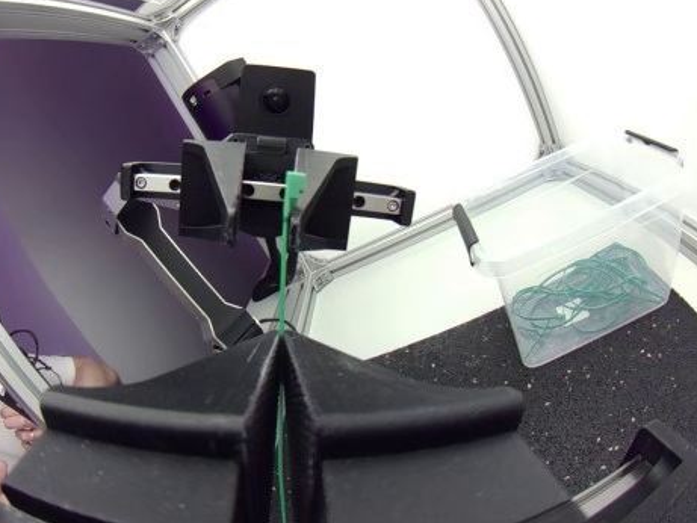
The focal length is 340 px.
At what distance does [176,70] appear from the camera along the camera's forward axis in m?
0.642

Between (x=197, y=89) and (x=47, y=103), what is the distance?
1759 millimetres

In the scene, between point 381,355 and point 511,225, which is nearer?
point 511,225

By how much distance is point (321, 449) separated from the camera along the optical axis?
3.9 centimetres

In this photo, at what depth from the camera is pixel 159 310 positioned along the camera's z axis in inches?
62.18

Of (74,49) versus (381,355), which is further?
(74,49)

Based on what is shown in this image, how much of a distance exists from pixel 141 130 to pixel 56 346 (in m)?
1.385

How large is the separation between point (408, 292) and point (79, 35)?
0.824 m

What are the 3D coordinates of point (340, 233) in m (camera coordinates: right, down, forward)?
(-0.004, -0.014, 0.174)

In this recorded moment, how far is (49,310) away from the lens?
3.277 ft

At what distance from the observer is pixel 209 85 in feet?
0.681

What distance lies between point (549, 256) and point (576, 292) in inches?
3.04

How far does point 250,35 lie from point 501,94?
0.603 metres

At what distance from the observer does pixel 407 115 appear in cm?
72.8

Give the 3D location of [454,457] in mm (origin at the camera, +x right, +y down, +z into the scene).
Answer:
(15, 26, 40)

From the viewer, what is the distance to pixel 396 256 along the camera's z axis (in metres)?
0.814

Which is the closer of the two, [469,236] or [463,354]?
[469,236]

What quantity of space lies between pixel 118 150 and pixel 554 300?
202.6 centimetres

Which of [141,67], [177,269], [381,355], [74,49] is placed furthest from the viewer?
[141,67]

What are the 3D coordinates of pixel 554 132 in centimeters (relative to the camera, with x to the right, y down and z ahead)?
(51.3, -29.7, 68.4)

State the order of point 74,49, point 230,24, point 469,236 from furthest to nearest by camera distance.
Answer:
1. point 74,49
2. point 230,24
3. point 469,236

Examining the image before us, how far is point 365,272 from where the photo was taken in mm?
823

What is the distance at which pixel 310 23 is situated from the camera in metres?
0.635
